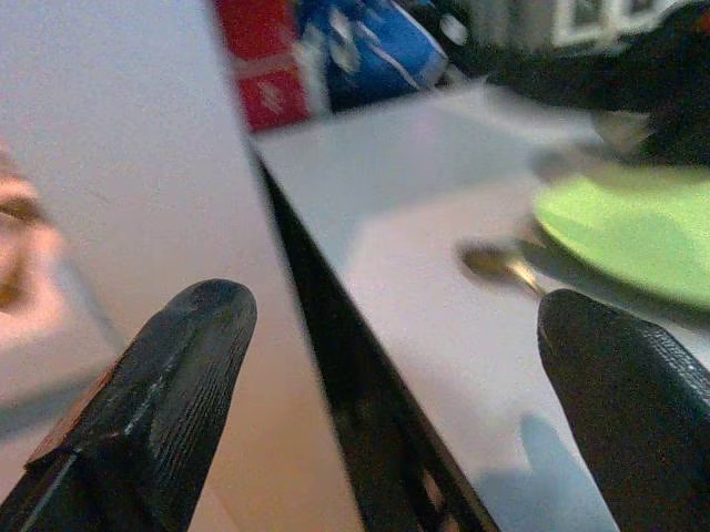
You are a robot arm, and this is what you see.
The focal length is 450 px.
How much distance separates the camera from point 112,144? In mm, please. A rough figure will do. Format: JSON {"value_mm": 197}
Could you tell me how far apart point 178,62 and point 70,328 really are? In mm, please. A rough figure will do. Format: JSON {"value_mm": 147}
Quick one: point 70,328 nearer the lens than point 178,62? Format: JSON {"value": false}
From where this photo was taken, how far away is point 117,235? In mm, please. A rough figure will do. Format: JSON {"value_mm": 218}
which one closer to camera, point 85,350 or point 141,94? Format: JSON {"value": "point 141,94"}
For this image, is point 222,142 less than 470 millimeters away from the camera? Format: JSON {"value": true}
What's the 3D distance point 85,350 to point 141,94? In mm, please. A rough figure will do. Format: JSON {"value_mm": 142}
